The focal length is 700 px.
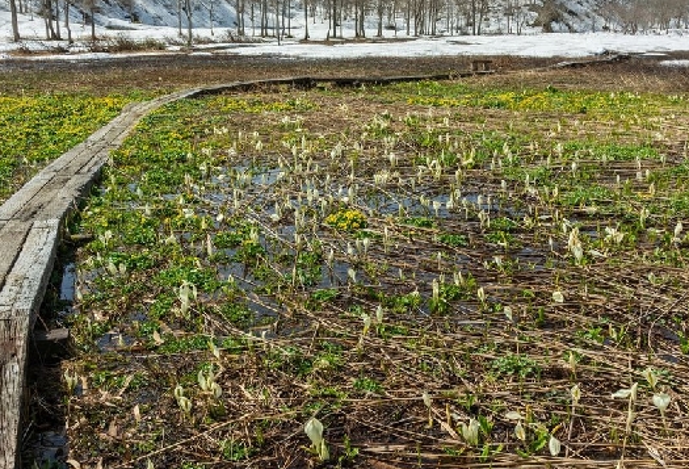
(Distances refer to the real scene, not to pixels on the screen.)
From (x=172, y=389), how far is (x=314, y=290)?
2.01 m

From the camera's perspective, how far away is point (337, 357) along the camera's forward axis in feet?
17.3

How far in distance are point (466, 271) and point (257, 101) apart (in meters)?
16.0

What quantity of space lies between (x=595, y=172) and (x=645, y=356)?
660 cm

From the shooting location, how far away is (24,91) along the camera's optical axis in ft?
83.9

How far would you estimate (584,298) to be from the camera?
20.9 feet

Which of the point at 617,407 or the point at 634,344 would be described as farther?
the point at 634,344

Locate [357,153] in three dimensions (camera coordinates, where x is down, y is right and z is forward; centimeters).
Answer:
(-153, 24, 1314)

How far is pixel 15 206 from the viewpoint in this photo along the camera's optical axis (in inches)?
331

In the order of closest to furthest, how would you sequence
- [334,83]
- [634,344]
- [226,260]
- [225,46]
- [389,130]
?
[634,344] < [226,260] < [389,130] < [334,83] < [225,46]

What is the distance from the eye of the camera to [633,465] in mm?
4075

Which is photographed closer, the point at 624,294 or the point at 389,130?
the point at 624,294

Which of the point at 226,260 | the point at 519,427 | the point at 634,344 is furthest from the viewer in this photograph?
the point at 226,260

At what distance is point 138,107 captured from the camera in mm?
19242

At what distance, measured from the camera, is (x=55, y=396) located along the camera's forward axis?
489 centimetres

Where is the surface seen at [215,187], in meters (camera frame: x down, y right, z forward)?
(-0.72, -1.97, 10.67)

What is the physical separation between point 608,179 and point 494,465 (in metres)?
7.94

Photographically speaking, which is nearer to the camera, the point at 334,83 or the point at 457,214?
the point at 457,214

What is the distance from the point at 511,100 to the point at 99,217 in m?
15.8

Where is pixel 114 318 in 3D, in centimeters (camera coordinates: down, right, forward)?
(72, -199, 609)

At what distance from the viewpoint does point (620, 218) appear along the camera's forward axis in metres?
8.91

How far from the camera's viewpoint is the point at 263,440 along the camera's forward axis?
4.35 meters

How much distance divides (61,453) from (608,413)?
135 inches
